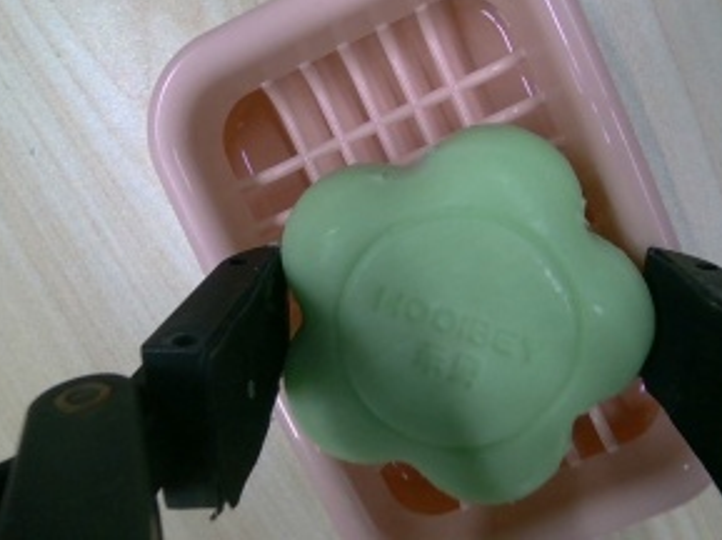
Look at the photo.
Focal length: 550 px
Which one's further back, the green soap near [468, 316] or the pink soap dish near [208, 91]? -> pink soap dish
